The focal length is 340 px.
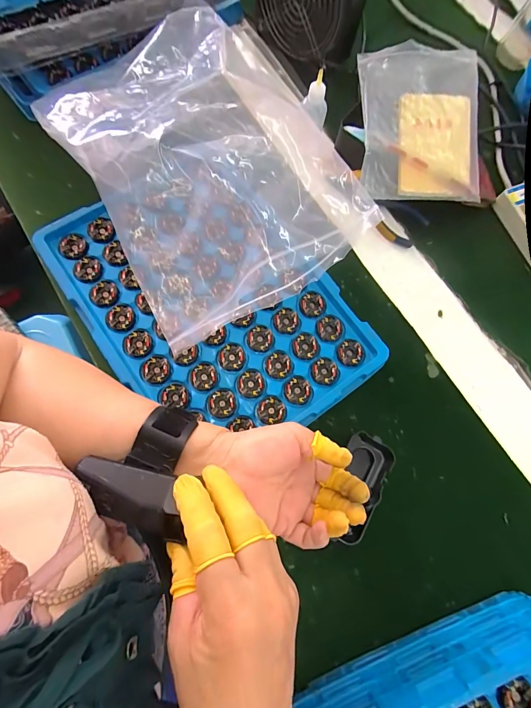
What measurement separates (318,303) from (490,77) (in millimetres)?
480

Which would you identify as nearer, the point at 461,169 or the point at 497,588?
the point at 497,588

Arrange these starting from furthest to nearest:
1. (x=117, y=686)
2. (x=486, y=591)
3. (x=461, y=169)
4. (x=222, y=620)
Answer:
(x=461, y=169)
(x=486, y=591)
(x=117, y=686)
(x=222, y=620)

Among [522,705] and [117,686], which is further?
[522,705]

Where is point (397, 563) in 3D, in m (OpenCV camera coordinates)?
(0.143, 0.227, 0.365)

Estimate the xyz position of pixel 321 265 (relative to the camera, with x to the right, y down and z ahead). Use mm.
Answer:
(66, -104, 396)

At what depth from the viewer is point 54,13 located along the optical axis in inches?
16.01

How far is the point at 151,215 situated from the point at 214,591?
1.355 feet

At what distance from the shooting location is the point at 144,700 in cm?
19.2

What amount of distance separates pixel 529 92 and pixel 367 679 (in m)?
0.761

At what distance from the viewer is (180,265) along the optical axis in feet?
1.375

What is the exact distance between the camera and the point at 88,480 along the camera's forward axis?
0.710ft

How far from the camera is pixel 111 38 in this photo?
433mm

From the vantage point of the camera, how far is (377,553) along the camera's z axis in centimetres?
36.6

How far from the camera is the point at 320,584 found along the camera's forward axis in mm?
361

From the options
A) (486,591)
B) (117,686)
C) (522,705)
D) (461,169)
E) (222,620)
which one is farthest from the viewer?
(461,169)

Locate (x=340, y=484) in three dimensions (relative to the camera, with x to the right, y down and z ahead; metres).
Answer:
(0.066, 0.114, 0.294)

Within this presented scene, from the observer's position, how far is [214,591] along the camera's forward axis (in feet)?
0.538

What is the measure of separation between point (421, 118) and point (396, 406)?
35.4cm

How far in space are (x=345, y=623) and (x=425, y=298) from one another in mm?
385

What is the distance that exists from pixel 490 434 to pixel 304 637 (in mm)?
308

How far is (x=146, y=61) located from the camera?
1.376 ft

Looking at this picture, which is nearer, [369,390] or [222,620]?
[222,620]
